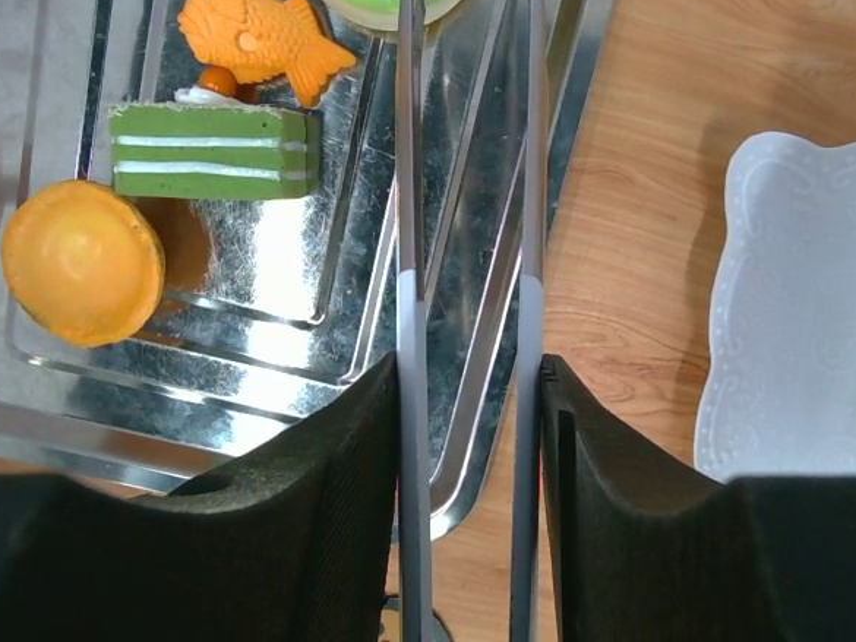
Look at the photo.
**Would the robot find the green layered cake too wide for its fingers, which open to 78 mm?**
No

**Horizontally speaking, does the orange fish-shaped pastry need to move left or right to be in the middle of the image?**
right

**Should the green layered cake be moved right or left so that it lands in the horizontal middle of the photo?**
right

**In the picture, does the path from the orange fish-shaped pastry to the green layered cake go down or up?**
down

